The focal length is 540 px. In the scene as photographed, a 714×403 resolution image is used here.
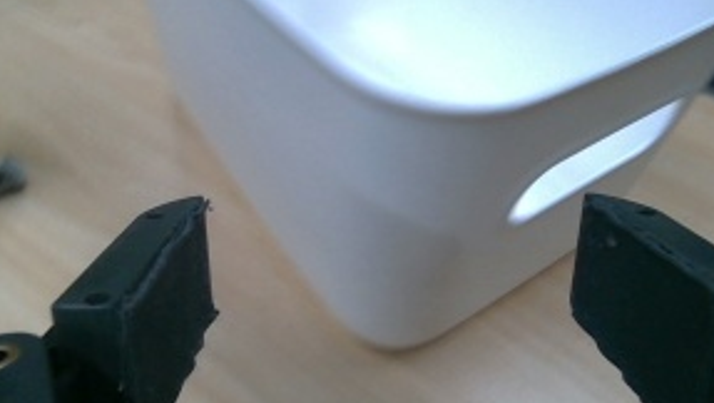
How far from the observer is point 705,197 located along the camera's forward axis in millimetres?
321

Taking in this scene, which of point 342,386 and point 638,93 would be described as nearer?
point 638,93

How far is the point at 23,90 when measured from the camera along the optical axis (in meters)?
0.347

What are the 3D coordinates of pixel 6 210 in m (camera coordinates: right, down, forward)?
(-0.187, 0.005, 0.282)

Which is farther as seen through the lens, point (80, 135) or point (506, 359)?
point (80, 135)

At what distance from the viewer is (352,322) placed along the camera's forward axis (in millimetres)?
240

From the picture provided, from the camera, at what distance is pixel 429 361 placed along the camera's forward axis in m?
0.244

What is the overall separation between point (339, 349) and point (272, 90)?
119 millimetres

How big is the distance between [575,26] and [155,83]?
0.866ft

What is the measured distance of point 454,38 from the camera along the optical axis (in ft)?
1.183

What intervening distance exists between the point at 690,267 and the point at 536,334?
195mm

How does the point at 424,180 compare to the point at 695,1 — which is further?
the point at 695,1

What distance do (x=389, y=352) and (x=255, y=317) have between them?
6.4cm

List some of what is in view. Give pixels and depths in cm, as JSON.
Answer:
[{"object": "smooth white plastic bin", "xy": [441, 53], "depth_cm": 36.7}]

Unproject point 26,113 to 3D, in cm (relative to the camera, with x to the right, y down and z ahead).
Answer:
(-20.9, -5.6, 33.3)

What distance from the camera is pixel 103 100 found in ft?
1.131

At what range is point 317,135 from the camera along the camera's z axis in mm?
182

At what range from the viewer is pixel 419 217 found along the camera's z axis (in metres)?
0.173
